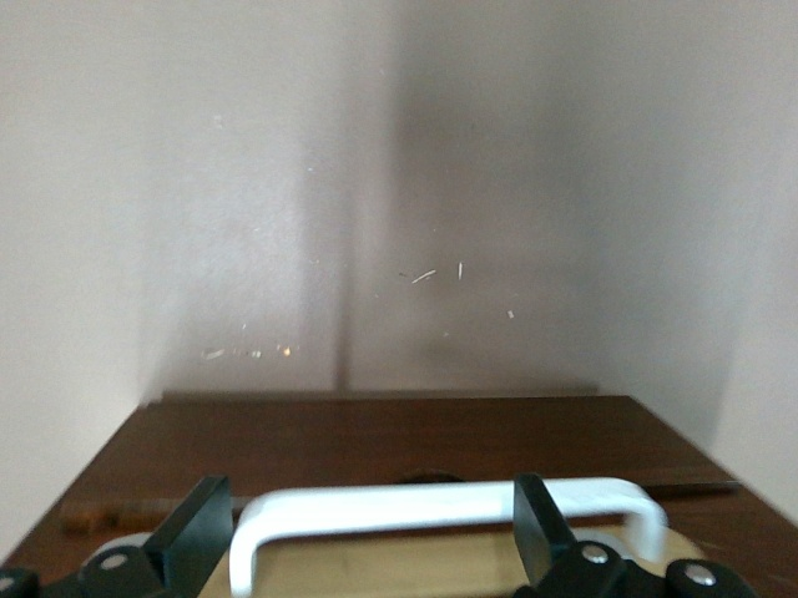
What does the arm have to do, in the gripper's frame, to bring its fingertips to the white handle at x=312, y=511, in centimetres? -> left 2.2 / down 1.3 / forward 0.8
